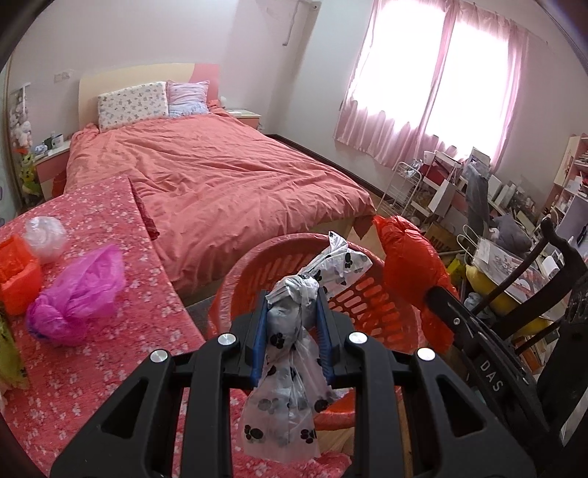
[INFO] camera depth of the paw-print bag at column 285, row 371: 9.6 centimetres
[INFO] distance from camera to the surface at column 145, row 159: 94.7 centimetres
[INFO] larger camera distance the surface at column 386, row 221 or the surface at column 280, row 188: The surface at column 280, row 188
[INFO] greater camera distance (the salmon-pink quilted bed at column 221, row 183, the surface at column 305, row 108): The surface at column 305, row 108
